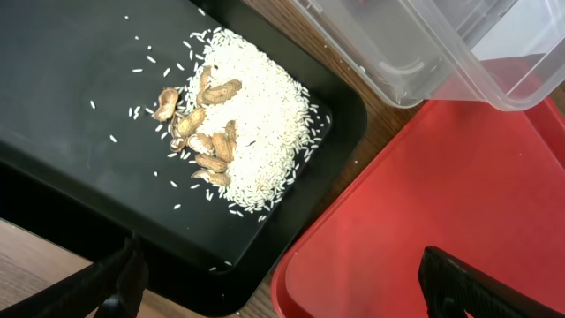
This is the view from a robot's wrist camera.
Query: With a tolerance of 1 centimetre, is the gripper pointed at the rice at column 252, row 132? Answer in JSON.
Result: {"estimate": false}
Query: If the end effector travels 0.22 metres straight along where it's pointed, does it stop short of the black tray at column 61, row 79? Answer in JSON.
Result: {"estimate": false}
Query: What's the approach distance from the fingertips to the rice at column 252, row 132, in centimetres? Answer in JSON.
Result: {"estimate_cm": 12.6}
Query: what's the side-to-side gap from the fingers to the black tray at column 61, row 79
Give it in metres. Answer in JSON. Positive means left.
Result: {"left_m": 0.150}
